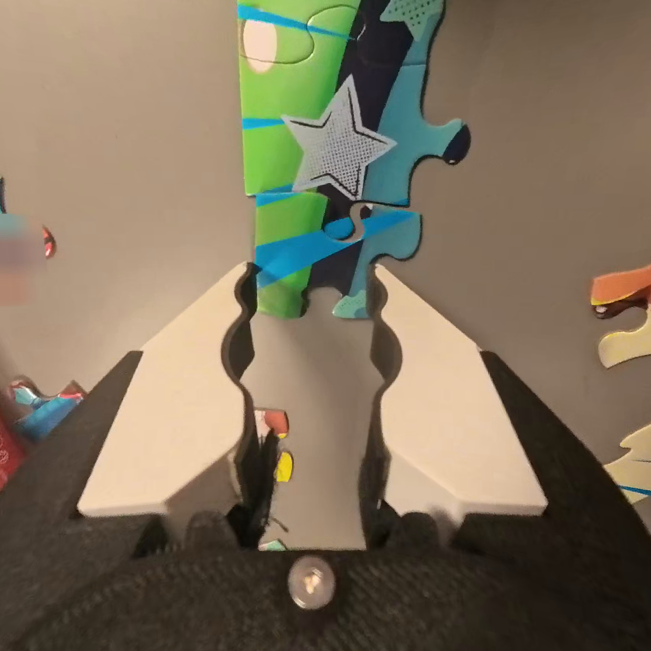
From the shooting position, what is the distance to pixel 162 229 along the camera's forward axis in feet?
0.48

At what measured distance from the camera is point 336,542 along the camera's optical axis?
0.23 m

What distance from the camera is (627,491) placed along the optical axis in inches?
8.21

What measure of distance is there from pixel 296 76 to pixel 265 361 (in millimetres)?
109

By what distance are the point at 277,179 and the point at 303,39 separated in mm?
43

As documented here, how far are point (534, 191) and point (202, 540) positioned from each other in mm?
146

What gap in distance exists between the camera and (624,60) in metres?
0.12

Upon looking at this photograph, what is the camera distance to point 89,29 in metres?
0.12

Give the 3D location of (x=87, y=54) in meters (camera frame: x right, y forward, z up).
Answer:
(-0.075, 0.121, 0.086)

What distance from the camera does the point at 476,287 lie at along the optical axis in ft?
0.52

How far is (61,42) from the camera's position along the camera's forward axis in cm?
11.9

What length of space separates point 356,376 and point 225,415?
0.11 metres

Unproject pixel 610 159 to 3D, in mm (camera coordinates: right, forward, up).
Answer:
(96, 135, 57)

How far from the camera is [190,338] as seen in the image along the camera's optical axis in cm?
9.7

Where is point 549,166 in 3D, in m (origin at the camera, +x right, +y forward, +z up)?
(0.076, 0.137, 0.055)

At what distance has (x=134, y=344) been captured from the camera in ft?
0.56
